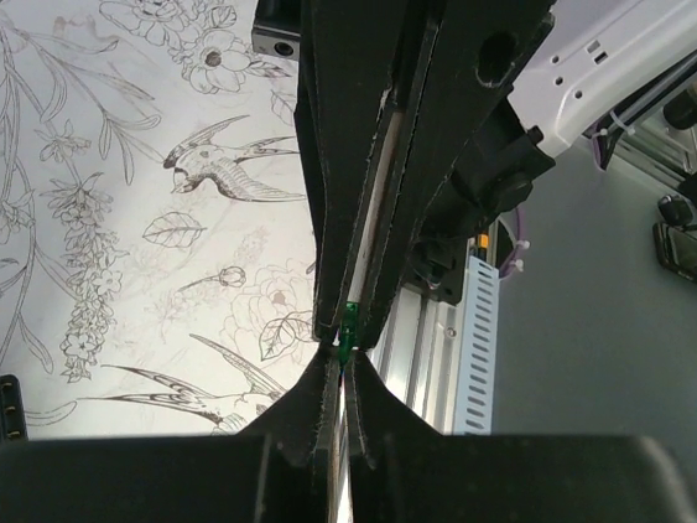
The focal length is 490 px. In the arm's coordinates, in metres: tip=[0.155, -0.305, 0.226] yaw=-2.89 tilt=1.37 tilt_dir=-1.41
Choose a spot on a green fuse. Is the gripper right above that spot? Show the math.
Green fuse: at (352, 309)
Spot straight below the gripper: (328, 357)
Offset right in the picture ≈ -0.003 m
Offset up in the picture ≈ 0.004 m
Picture right, in the arm's axes = (cos(yaw), sin(yaw)) = (cos(-2.89), sin(-2.89)) = (-0.969, -0.249)
Picture up, in the arm's axes = (-sin(yaw), cos(yaw)) = (0.249, -0.969)
Move = offset right · picture right + offset up · picture up = -0.003 · (-0.969, -0.249) + 0.004 · (0.249, -0.969) = (0.004, -0.003) m
New position = tip + move = (0.155, -0.305) + (0.004, -0.003) = (0.159, -0.308) m
Length of the move = √(0.004² + (-0.003)²) = 0.005 m
Lined up (within 0.02 m)? 0.005 < 0.02, so yes
